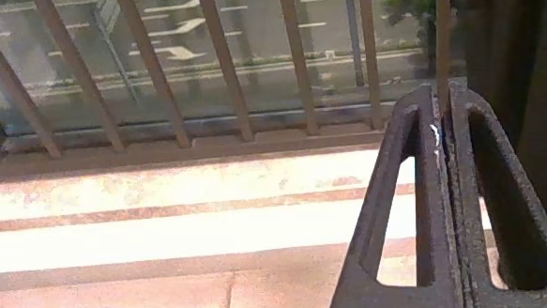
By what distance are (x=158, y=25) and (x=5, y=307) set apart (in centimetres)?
75.7

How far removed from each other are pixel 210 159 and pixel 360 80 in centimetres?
32.7

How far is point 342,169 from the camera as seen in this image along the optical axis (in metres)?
1.153

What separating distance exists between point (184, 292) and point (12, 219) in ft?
1.181

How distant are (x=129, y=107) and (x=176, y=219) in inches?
9.68

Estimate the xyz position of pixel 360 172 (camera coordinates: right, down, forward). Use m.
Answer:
(0.170, 0.036, 1.145)

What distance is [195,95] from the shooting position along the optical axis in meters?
1.166

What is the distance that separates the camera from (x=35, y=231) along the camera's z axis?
1324 mm

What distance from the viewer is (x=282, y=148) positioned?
3.902 feet

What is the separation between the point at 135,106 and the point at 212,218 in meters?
0.268

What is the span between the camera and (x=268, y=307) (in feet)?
4.226

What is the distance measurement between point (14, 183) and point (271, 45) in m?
0.585

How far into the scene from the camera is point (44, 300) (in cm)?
142.1

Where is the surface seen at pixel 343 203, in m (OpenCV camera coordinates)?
(0.148, 0.098, 1.225)

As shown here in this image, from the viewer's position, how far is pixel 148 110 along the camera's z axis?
1.198 meters

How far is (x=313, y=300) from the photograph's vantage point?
1.273 meters

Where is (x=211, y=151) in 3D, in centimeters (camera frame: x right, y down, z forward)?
(-10.8, -0.6, 120.5)

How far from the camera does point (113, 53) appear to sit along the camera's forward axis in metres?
1.101
